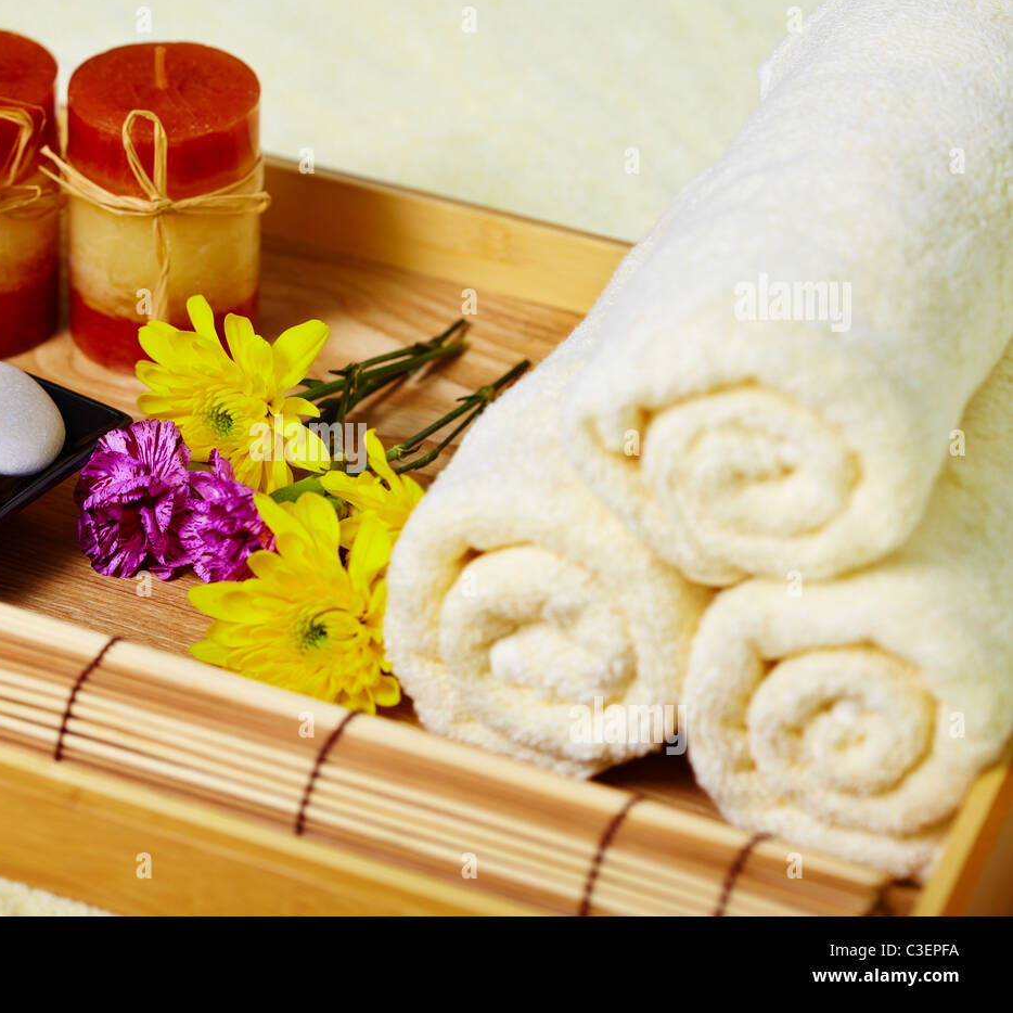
How far from the camera would you say the raffia tie near (158, 196) is? Measure in mm. Reply in plain English. Answer: The raffia tie near (158, 196) sits about 907mm away.
the depth at the bamboo mat? Measure in mm. Reply in plain English. Answer: That's 765mm.
Distance, the raffia tie near (158, 196) to the rolled white towel near (537, 600)? Measure in mm. Reply in plain English. Answer: Somewhere around 241mm.
What is the depth value of the rolled white towel near (537, 600)? Measure in mm. Reply in plain English. Answer: Depth: 748mm.
Need depth of point (163, 744) from the camera. Measure in mm. Reply in plain English. Answer: Around 765mm.
Work out how far point (491, 676) is from the camera's viewpoint. Measure in mm. Reply in plain English. Answer: It's 772mm away.
From this vantage point, how far off is point (187, 354)? Measure in mm. Reply in plain English. Answer: About 862mm from the camera.
